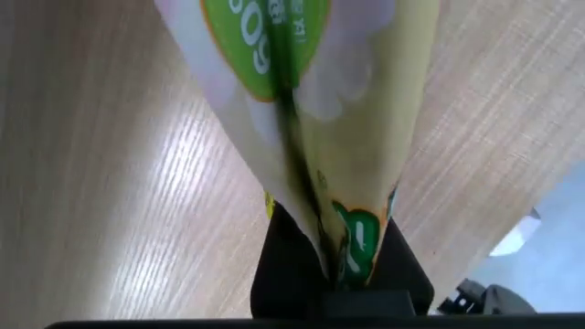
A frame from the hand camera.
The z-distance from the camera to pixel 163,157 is 0.216 meters.
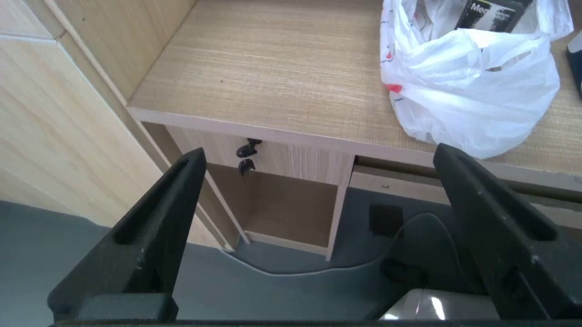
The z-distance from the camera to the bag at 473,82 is 0.245 meters.
